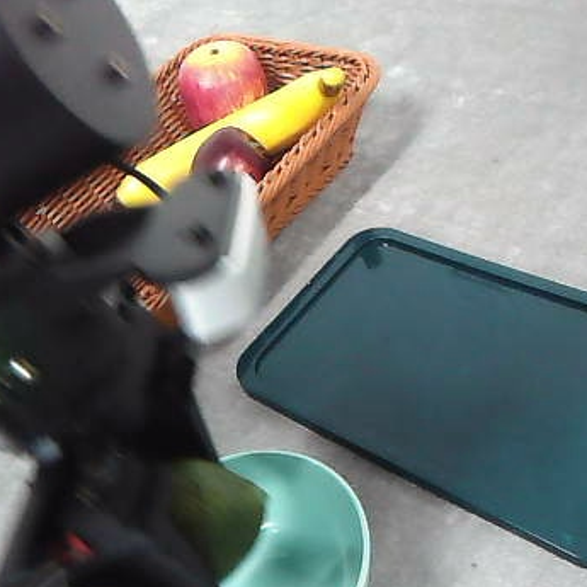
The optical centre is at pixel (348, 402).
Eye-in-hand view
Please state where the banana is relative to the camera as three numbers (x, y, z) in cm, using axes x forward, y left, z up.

(56.4, 5.3, 20.7)

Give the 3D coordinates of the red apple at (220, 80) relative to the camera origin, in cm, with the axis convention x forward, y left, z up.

(58.8, 9.8, 24.6)

